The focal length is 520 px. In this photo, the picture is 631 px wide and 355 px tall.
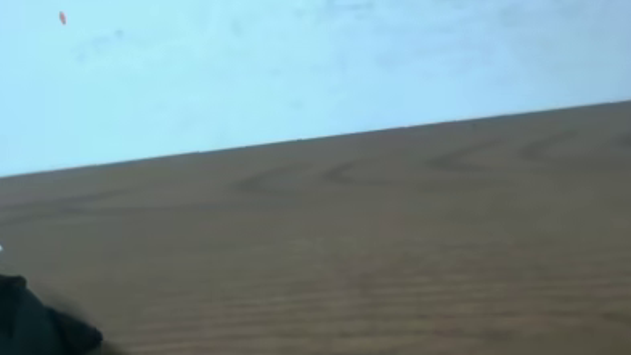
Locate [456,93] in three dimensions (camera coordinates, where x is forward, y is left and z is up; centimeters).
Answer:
(60.9, -16.2, 9.5)

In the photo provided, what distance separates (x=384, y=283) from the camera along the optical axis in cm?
37.8

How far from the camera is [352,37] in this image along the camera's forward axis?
0.569m

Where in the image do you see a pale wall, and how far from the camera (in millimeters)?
(302, 26), 559 millimeters

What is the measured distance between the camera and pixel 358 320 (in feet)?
1.134

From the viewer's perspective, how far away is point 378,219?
17.97 inches

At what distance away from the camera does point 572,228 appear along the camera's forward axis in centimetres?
41.7

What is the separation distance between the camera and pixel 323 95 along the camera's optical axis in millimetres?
595

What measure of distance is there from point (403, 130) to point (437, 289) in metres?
0.286

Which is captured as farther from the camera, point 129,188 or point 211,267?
point 129,188

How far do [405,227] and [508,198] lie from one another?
0.103 meters

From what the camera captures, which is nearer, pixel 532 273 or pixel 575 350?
pixel 575 350

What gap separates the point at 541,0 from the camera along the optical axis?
56.9cm

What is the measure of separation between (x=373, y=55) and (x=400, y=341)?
34.5 centimetres

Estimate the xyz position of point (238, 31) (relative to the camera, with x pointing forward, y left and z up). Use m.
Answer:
(0.556, 0.081, 0.151)

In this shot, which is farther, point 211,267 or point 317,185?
point 317,185

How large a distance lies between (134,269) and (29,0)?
0.307 meters

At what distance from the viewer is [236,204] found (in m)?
0.499
